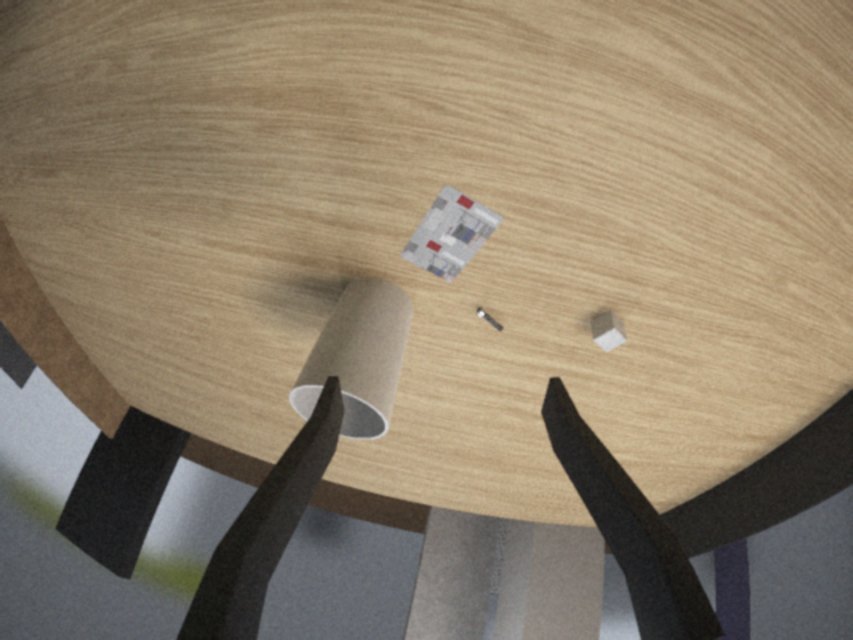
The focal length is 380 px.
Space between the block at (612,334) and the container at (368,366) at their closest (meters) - 0.177 m
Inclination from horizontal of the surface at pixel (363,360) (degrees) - 87 degrees
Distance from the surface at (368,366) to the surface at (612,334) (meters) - 0.222 m
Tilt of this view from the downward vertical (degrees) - 48 degrees
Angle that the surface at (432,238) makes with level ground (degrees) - 0 degrees
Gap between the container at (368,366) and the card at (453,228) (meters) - 0.034 m
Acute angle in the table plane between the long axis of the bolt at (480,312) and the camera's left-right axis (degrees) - 42 degrees
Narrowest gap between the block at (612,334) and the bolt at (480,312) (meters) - 0.088 m
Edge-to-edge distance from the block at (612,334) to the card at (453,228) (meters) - 0.137 m
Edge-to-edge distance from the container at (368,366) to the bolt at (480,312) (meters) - 0.063 m
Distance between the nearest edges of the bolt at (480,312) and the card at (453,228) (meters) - 0.040 m
